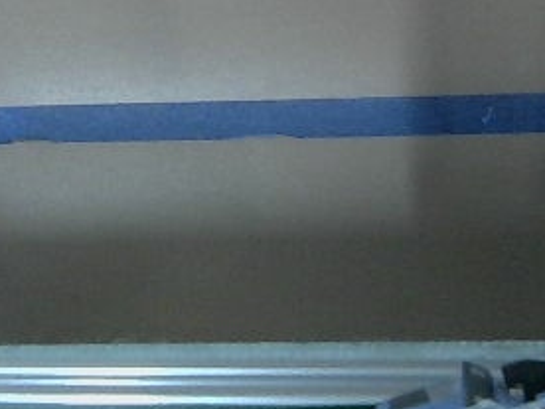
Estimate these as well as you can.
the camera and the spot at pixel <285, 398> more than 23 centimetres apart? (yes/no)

No.

